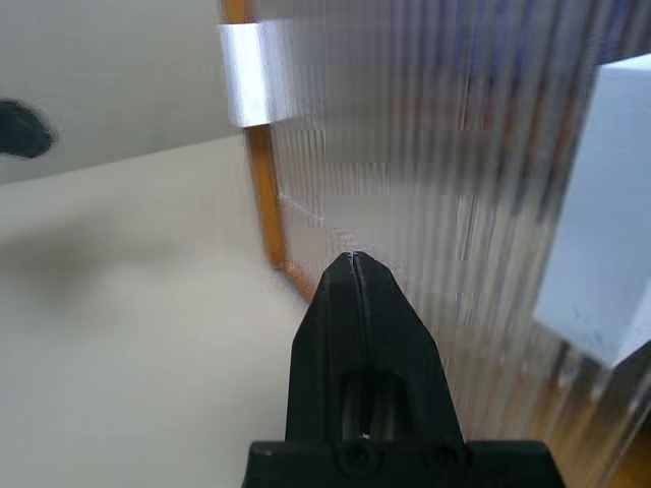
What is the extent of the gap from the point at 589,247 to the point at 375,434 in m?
0.053

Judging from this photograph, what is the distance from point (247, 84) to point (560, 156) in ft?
0.521

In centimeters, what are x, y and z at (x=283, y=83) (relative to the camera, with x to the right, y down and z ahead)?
(-1.7, -7.5, 18.8)

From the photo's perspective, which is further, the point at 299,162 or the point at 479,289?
the point at 299,162

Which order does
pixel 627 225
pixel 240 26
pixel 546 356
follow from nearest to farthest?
1. pixel 627 225
2. pixel 546 356
3. pixel 240 26

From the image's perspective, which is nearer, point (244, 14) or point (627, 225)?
point (627, 225)

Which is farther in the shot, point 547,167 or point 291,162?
point 291,162

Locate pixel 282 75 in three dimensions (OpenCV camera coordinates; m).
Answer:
(-0.017, -0.078, 0.186)

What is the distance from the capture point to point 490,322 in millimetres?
130

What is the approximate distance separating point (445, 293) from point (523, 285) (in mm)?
35

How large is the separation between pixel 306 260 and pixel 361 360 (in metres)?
0.169

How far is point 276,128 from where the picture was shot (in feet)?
0.695

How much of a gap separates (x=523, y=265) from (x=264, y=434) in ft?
0.533

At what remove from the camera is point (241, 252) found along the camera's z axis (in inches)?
13.56

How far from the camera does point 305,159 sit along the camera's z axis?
19.9 cm

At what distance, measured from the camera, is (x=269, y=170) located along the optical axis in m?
0.241

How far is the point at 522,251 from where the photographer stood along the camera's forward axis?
10.5 cm

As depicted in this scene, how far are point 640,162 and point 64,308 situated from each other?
0.347 m

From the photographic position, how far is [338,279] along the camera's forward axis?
3.47 inches

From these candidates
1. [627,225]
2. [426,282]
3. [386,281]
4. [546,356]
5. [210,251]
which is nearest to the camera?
[627,225]

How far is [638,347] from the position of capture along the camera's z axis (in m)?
0.084

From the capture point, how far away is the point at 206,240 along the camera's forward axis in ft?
1.192

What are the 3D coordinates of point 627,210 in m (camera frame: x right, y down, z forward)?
(0.051, -0.005, 0.065)
